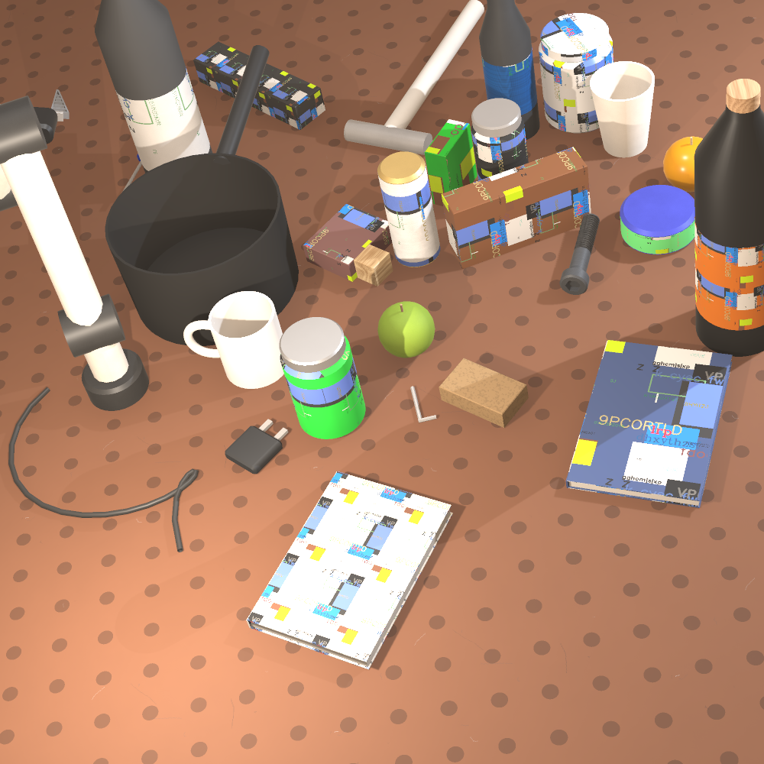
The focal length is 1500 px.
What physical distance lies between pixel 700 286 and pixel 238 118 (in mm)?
584

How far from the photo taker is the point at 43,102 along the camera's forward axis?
80.87 inches

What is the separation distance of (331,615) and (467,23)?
0.914 meters

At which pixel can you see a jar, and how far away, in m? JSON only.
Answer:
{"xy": [572, 69], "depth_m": 1.754}

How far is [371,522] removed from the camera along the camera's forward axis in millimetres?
1472

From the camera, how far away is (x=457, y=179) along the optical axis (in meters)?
1.761

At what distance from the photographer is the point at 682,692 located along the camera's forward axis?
1.312 metres

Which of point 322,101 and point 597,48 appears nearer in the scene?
point 597,48

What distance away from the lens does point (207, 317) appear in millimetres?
1655

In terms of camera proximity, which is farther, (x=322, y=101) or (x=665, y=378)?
(x=322, y=101)

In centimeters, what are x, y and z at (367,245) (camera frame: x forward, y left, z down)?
(171.8, 1.7, -15.6)

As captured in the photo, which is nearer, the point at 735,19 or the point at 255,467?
the point at 255,467

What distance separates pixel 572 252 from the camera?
1697 millimetres

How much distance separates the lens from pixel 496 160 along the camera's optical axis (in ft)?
5.581

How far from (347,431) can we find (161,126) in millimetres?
477

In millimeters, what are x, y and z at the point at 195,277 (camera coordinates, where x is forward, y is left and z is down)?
(1608, 199, -112)

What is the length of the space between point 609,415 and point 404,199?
333 millimetres

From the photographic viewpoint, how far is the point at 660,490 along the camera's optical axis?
144.5 centimetres

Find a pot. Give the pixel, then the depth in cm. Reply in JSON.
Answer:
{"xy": [204, 230], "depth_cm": 181.4}
